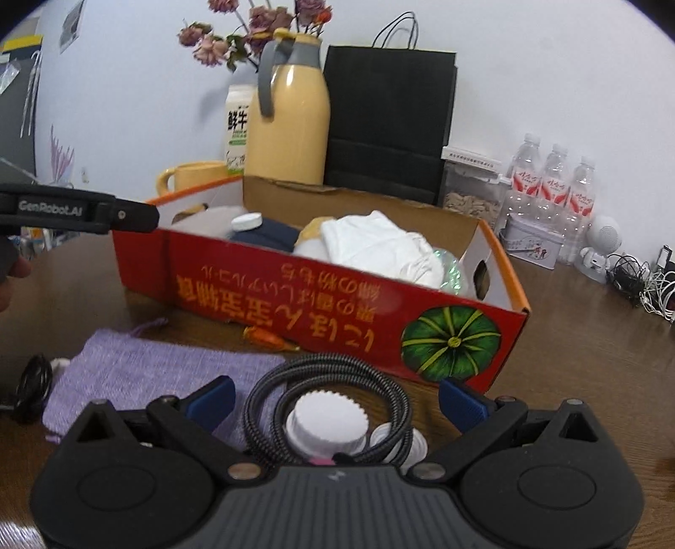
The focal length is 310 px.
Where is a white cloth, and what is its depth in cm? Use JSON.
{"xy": [362, 243], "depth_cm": 23.0}
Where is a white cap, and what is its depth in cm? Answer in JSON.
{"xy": [327, 424], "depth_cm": 12.6}
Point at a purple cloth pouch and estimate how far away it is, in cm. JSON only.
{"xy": [127, 370], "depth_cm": 16.0}
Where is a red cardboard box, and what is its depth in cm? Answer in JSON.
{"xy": [416, 332], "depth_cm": 17.8}
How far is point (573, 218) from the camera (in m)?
0.461
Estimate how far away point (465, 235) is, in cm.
35.2
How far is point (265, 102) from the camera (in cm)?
37.9
